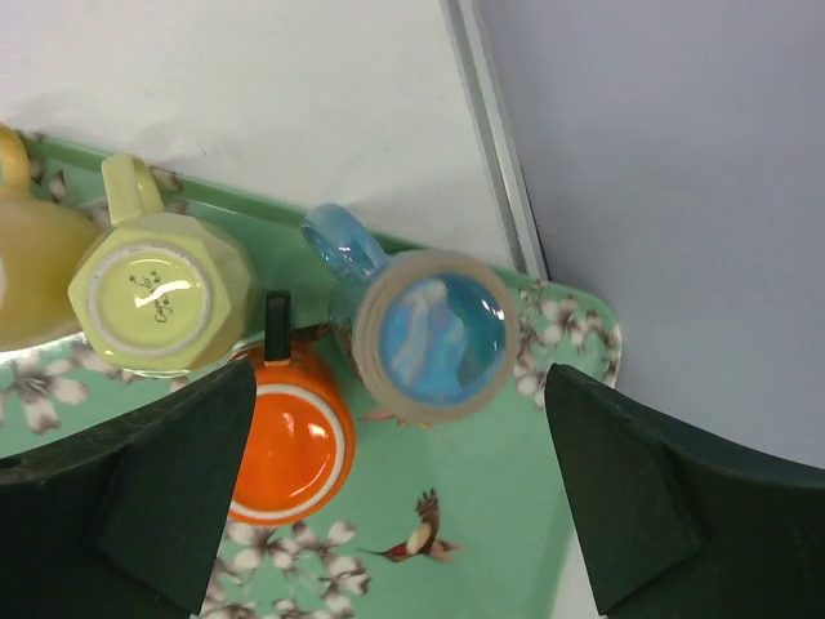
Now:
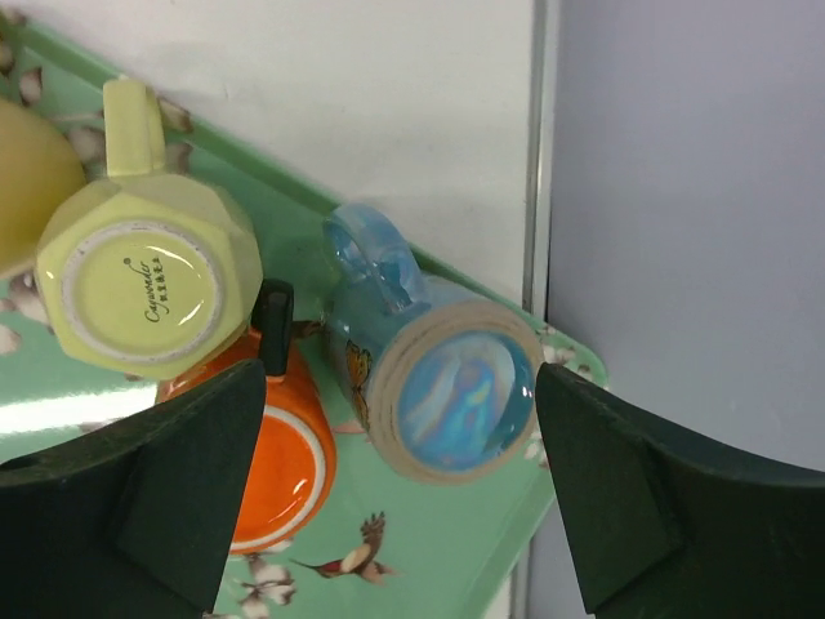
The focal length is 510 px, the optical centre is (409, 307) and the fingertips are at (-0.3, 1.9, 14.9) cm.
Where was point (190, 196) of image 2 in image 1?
[172, 222]
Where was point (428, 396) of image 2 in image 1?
[406, 342]
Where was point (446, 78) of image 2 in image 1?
[384, 89]
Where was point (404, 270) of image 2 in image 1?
[361, 242]
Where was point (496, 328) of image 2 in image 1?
[450, 269]
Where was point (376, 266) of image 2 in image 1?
[344, 250]
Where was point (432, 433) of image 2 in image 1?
[420, 375]
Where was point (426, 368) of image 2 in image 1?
[395, 317]
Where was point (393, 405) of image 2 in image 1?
[375, 355]
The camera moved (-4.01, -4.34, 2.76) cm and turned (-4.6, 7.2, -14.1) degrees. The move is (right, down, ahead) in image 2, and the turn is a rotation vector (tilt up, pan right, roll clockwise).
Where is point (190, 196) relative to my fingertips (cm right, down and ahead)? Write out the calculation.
Match in image 1: (172, 222)
Lens distortion: small
Corrected for the turn = (172, 222) rotated by (4.6, -7.2, 14.1) degrees = (120, 103)
Disparity in y = 103 - 196 = -93 px
Pixels from centre = 103 - 307 = -204 px
Depth = (focal length × move down - pixels from centre × move ahead) / disparity = (510 × (-4.34) - (-204) × 2.76) / (-93) = (-2213.4 - (-563.04)) / (-93) = -1650.36 / (-93) = 17.7 cm
Right of the camera = (x - centre x) × depth / focal length = (190 - 409) × 17.7 / 510 = -7.6 cm
Down from the camera = (y - centre y) × depth / focal length = (196 - 307) × 17.7 / 510 = -3.9 cm
From the fingertips = (right, down, depth) - fingertips = (-7.6, -3.9, 17.7) - (-0.3, 1.9, 14.9) = (-7.3, -5.8, 2.8) cm
If I closed now, would that point be between the fingertips? no
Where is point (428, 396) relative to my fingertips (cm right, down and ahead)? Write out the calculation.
Match in image 1: (406, 342)
Lens distortion: small
Corrected for the turn = (406, 342) rotated by (4.6, -7.2, 14.1) degrees = (339, 292)
Disparity in y = 292 - 396 = -104 px
Pixels from centre = 292 - 307 = -15 px
Depth = (focal length × move down - pixels from centre × move ahead) / disparity = (510 × (-4.34) - (-15) × 2.76) / (-104) = (-2213.4 - (-41.4)) / (-104) = -2172 / (-104) = 20.9 cm
Right of the camera = (x - centre x) × depth / focal length = (428 - 409) × 20.9 / 510 = 0.8 cm
Down from the camera = (y - centre y) × depth / focal length = (396 - 307) × 20.9 / 510 = 3.6 cm
From the fingertips = (right, down, depth) - fingertips = (0.8, 3.6, 20.9) - (-0.3, 1.9, 14.9) = (1.1, 1.7, 6.0) cm
If I closed now, would that point be between the fingertips? no
